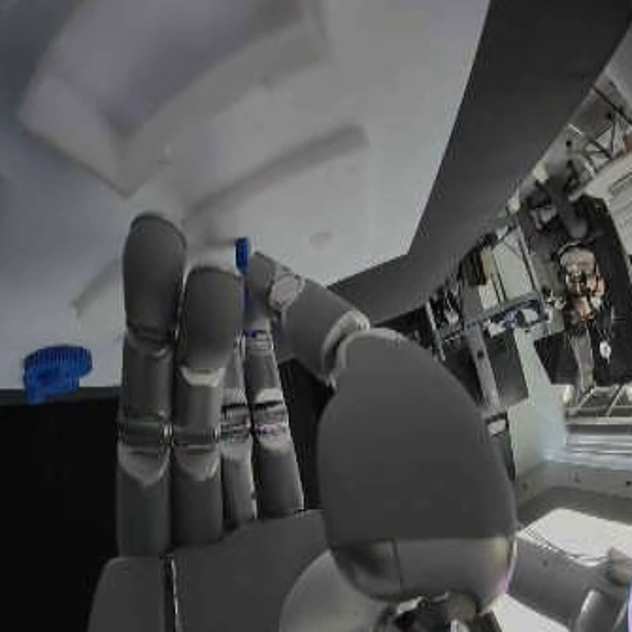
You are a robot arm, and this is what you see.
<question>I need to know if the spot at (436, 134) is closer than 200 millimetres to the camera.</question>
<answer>yes</answer>
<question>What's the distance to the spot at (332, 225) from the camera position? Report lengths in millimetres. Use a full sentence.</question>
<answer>The spot at (332, 225) sits 159 millimetres from the camera.</answer>
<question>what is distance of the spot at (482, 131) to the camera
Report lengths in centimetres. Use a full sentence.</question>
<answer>The camera sees the spot at (482, 131) at a depth of 12.2 centimetres.</answer>
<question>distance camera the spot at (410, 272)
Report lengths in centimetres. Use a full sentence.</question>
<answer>The spot at (410, 272) appears at a camera distance of 33.3 centimetres.</answer>
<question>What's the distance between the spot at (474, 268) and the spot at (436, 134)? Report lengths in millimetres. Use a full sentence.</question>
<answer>From the spot at (474, 268) to the spot at (436, 134) it is 1345 millimetres.</answer>
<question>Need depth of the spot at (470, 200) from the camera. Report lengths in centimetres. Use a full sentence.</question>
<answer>Seen from the camera, the spot at (470, 200) lies at a depth of 19.6 centimetres.</answer>
